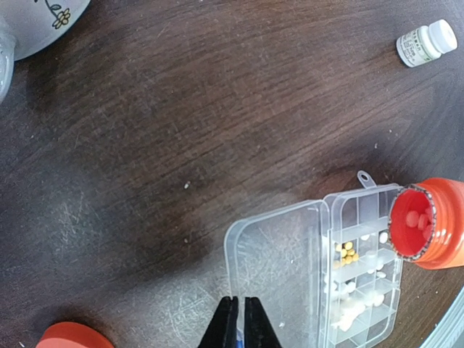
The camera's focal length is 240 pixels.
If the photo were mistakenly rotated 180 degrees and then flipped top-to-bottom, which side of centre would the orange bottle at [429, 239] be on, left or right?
Left.
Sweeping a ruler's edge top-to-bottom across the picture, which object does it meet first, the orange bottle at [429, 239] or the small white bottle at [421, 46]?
The small white bottle.
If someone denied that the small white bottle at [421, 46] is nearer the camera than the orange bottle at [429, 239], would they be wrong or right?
Right.
